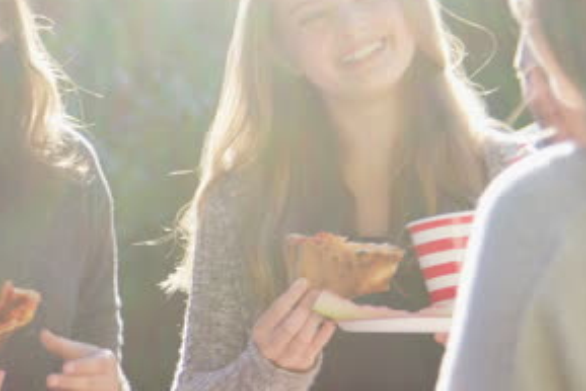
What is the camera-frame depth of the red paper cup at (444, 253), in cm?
226.2
